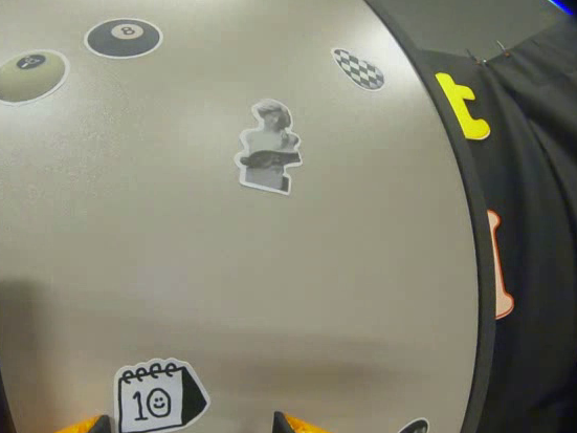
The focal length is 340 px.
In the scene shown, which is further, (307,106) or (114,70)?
(307,106)

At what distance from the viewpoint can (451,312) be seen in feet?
0.72

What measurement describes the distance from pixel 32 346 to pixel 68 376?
0.85 inches

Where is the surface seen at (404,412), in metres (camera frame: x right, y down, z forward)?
(0.087, 0.135, 0.180)

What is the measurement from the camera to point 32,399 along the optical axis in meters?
0.09

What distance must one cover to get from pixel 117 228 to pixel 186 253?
0.03 metres

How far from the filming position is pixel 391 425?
172 mm

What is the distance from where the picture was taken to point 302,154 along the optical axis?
187mm

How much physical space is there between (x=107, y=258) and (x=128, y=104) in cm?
9.0

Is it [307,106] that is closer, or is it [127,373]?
[127,373]

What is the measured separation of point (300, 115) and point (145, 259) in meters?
0.13

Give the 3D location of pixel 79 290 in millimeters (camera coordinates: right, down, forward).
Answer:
(-84, 32, 115)

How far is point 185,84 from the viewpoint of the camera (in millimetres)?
169

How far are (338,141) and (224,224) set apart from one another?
9.9 centimetres

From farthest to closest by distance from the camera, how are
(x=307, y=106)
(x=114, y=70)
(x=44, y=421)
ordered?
(x=307, y=106), (x=114, y=70), (x=44, y=421)

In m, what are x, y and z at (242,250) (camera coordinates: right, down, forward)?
(-0.021, 0.017, 0.154)

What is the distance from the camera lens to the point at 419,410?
7.37 inches

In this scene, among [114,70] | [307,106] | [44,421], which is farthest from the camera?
[307,106]

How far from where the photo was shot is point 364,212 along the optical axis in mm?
197

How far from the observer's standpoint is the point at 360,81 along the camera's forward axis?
0.24 meters

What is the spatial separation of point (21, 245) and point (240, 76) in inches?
6.22

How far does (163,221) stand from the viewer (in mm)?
141

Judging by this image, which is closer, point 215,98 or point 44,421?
point 44,421
